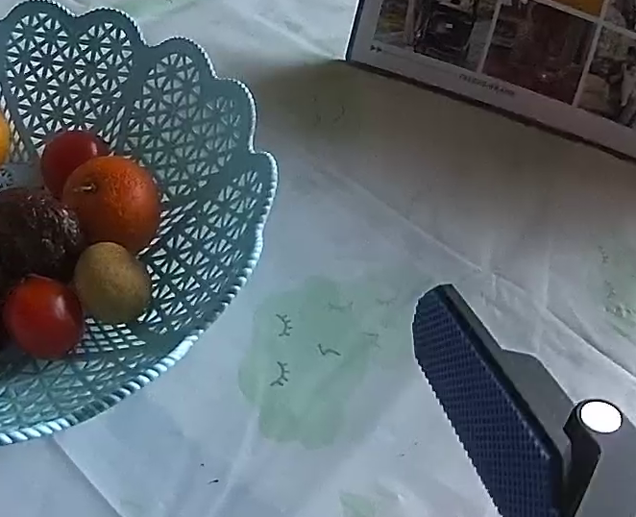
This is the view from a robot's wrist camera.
The surface at [544, 104] and the surface at [525, 288]: which one is nearer to the camera? Answer: The surface at [525, 288].
what is distance of the surface at [189, 22] to the camera Answer: 344 millimeters.
I'd like the distance from the camera to the surface at [455, 390]. Answer: 105 millimeters.
